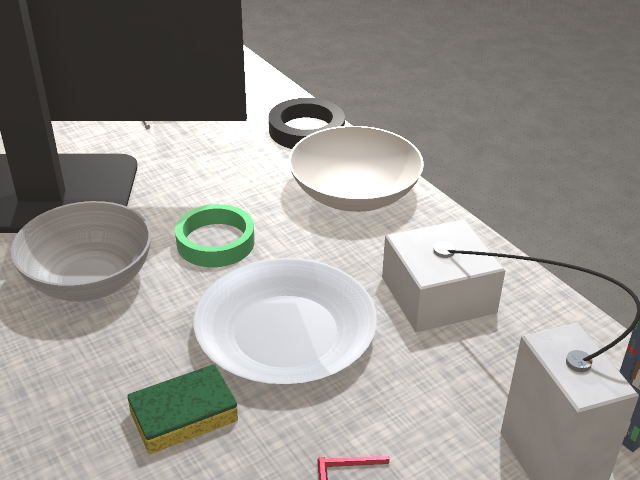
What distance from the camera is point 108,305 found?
95.8 centimetres

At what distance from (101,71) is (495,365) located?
563 mm

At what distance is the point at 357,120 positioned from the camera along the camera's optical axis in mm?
2585

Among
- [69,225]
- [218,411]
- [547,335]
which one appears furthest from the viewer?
[69,225]

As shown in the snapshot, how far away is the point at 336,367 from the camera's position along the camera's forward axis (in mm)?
857

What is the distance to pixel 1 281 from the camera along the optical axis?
3.241 feet

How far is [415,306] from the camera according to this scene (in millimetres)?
912

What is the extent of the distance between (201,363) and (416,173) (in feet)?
1.289

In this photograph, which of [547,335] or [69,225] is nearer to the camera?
[547,335]

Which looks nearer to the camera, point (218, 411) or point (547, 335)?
point (547, 335)

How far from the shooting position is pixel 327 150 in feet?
3.839

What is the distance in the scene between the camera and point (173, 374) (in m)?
0.877

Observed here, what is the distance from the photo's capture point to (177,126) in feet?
4.153

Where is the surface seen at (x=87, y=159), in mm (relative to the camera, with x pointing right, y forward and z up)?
(-317, 1174, 110)

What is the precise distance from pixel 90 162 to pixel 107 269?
8.97 inches

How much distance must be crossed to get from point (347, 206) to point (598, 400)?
0.450m

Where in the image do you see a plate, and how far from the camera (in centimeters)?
(285, 321), 93.5 centimeters

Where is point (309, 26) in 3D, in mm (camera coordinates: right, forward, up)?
(-38, 3112, 773)
